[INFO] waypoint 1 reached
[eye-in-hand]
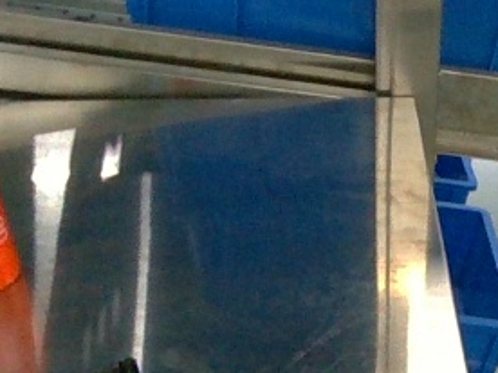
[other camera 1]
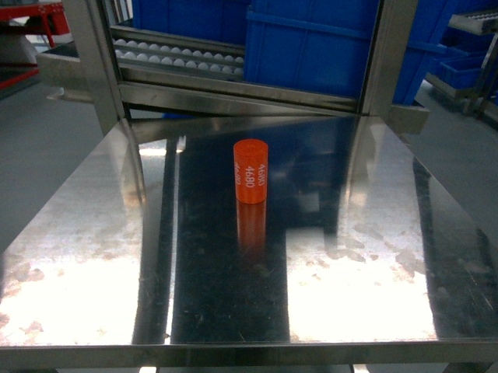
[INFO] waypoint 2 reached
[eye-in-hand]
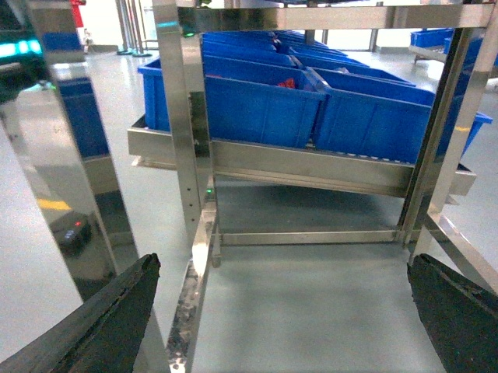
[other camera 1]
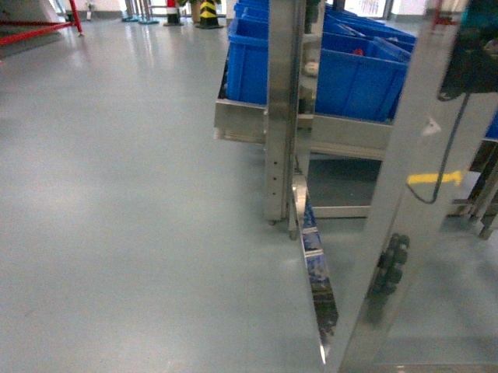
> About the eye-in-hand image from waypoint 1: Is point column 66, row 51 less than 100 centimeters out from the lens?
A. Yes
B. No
A
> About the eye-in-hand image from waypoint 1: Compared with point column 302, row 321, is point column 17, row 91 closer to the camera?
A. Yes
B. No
B
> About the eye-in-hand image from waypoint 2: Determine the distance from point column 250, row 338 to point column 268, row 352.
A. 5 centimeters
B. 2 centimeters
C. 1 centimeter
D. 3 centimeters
A
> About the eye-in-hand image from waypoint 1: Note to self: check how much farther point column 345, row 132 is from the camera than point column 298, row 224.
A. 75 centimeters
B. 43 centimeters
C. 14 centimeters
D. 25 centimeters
C
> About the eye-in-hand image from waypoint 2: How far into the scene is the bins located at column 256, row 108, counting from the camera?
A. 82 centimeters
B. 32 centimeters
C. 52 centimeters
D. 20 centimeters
A
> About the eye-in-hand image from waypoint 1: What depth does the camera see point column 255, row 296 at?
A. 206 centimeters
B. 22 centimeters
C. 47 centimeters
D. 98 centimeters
C
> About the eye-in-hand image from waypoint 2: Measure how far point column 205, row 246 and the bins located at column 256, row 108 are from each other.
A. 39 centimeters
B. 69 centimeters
A
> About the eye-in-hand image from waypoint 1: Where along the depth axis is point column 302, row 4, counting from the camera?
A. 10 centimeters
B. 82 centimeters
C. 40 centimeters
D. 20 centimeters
B
